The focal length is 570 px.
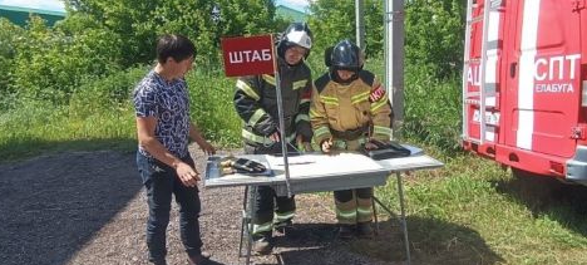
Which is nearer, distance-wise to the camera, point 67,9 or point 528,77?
point 528,77

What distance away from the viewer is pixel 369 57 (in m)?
15.0

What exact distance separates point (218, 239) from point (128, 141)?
5.63 meters

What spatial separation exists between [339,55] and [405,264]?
1604 mm

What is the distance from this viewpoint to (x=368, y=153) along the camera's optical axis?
13.5 feet

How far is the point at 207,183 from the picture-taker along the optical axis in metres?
3.30

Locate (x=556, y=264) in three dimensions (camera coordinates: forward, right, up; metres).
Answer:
(3.93, 1.88, -0.95)

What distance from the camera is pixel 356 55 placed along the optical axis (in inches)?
165

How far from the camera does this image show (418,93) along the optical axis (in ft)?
26.2

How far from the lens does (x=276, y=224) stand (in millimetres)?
4764

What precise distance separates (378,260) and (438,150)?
3.11 m

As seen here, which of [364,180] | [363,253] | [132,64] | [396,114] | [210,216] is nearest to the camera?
[364,180]

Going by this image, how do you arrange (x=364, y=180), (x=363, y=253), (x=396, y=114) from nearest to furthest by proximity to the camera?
1. (x=364, y=180)
2. (x=363, y=253)
3. (x=396, y=114)

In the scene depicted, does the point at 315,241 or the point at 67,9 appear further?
the point at 67,9

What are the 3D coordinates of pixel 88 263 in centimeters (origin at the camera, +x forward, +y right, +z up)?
(445, -155, -99)

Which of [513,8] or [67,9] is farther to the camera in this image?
[67,9]

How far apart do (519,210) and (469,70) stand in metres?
1.50

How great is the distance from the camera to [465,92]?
568cm

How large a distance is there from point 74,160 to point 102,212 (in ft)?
10.4

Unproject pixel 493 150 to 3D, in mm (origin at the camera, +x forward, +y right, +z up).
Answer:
(5065, 1833, -161)

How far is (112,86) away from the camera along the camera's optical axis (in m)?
13.8

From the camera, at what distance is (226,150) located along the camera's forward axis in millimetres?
8864

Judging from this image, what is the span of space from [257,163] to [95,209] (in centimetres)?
299
